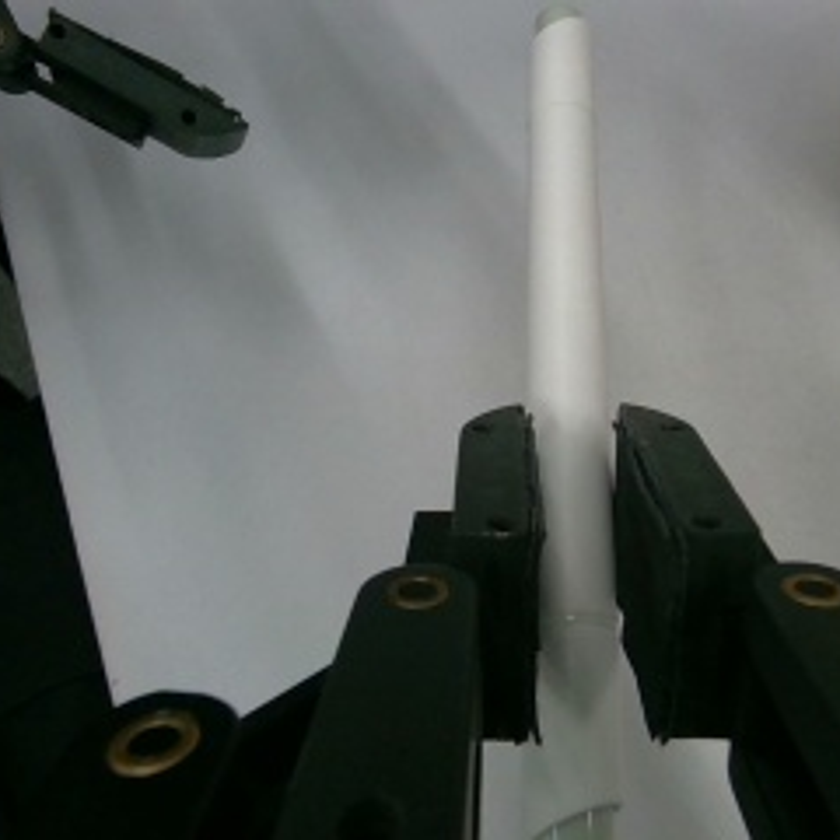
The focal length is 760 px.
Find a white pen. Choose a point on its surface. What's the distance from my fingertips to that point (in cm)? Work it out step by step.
Where the fingertips would meet: pixel (566, 463), depth ≈ 11.2 cm
White pen: pixel (565, 264), depth ≈ 10.2 cm
Forward = object depth - fingertip depth = 10.2 - 11.2 = -1.0 cm
Right of the fingertips ≈ -0.1 cm
Down from the fingertips ≈ -2.7 cm
Total distance = sqrt(forward^2 + right^2 + down^2) = sqrt((-1.0)^2 + (-0.1)^2 + (-2.7)^2) = 2.9 cm
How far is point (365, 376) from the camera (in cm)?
20.3
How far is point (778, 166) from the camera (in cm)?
20.1
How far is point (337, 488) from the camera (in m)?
0.192
